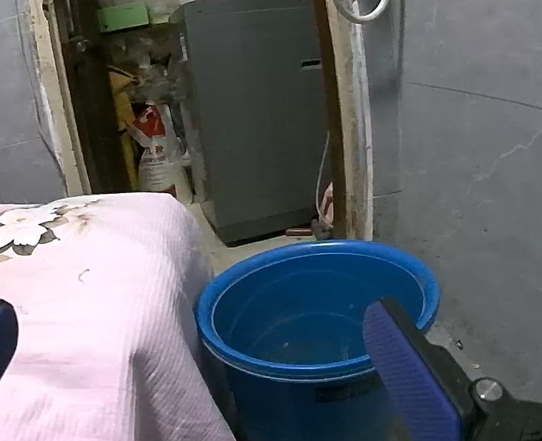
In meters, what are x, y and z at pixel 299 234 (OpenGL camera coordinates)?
(0.105, -0.051, -1.490)

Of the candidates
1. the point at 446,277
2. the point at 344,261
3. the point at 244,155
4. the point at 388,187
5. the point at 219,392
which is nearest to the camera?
the point at 219,392

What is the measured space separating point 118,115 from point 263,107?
76.9 cm

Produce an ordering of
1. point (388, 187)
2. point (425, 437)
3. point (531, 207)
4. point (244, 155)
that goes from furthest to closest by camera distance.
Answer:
point (244, 155), point (388, 187), point (531, 207), point (425, 437)

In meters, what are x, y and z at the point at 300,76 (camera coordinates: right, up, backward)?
(0.111, 0.474, -1.296)

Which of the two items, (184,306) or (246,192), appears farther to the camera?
(246,192)

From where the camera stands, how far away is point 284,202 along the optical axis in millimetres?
1449

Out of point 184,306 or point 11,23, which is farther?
point 11,23

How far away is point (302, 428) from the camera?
375 mm

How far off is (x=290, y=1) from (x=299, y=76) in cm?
25.7

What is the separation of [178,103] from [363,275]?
1.474m

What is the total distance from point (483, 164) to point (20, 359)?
2.641 feet

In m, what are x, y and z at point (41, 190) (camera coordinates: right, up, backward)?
(-0.542, 0.066, -0.853)

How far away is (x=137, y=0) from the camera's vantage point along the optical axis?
1867mm

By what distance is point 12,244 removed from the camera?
41.5 cm

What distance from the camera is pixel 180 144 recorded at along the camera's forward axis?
1823 mm

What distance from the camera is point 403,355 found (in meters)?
0.094

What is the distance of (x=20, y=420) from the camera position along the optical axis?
0.208 m

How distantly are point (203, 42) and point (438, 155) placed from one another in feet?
2.530

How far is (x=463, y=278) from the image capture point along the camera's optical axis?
2.801 feet

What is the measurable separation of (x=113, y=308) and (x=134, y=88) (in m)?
1.641

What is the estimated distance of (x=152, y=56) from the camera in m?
1.669

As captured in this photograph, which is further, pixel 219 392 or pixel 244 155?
pixel 244 155
